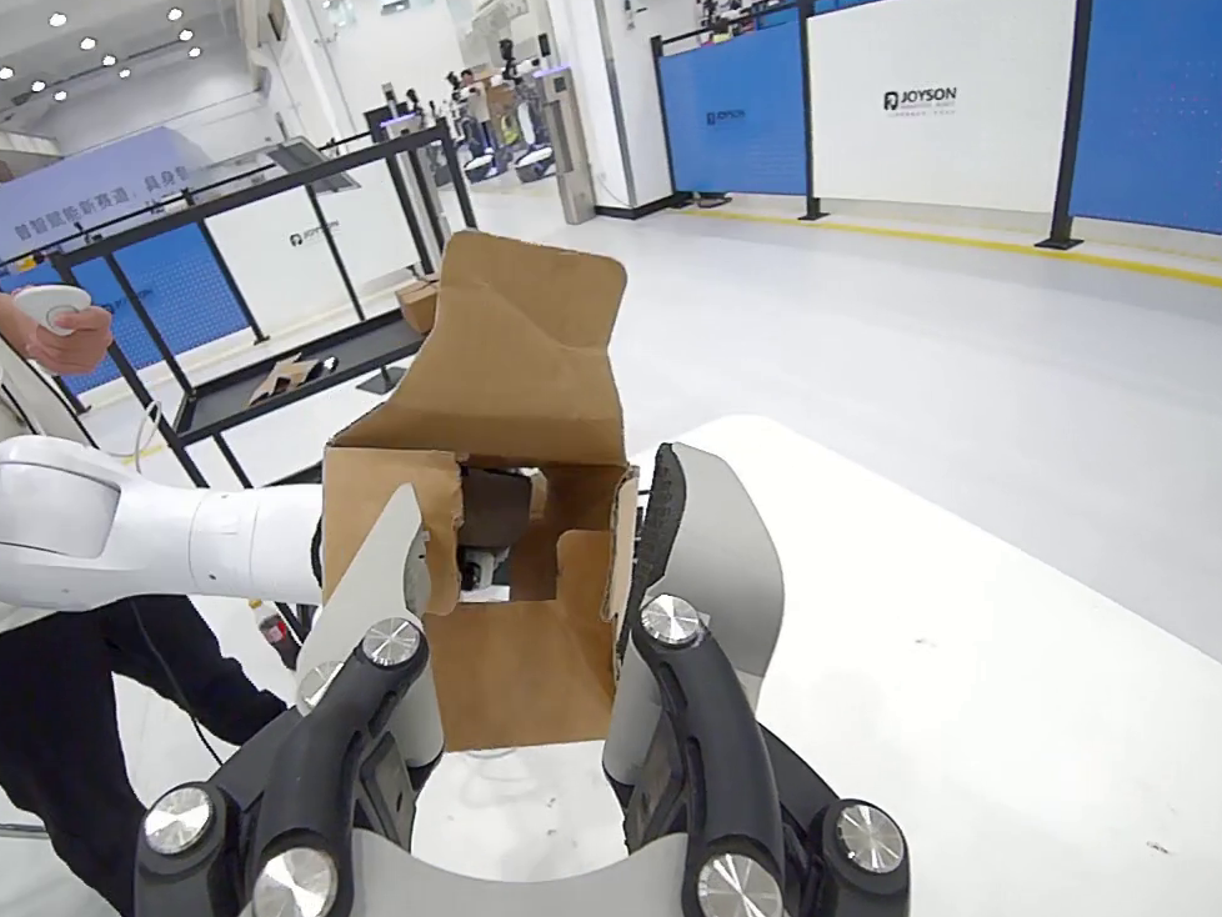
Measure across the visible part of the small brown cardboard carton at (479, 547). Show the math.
True size ≈ 13.5 cm
Endpoints: (479, 232), (479, 747)
Size in the image = 747 − 232 = 515 px
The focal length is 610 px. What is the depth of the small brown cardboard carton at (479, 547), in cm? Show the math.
Distance = focal length × true size / size in the image = 610 × 13.5 / 515 = 16.0 cm
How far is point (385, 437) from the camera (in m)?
0.158
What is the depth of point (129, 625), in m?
0.843
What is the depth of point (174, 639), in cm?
90.2
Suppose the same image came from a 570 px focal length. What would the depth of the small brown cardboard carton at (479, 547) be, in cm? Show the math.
Distance = focal length × true size / size in the image = 570 × 13.5 / 515 = 14.9 cm
